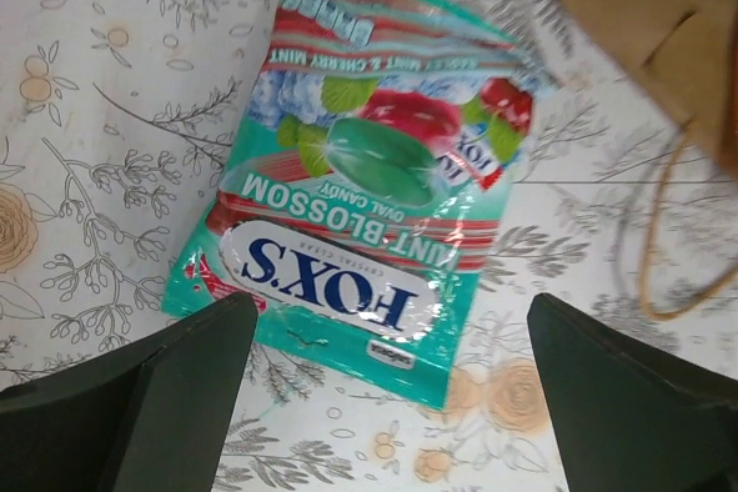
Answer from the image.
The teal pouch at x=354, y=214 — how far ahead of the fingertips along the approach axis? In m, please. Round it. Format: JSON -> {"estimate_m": 0.06}
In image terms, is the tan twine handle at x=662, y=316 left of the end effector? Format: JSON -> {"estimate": false}
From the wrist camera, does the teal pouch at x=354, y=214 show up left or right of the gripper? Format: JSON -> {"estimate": "left"}
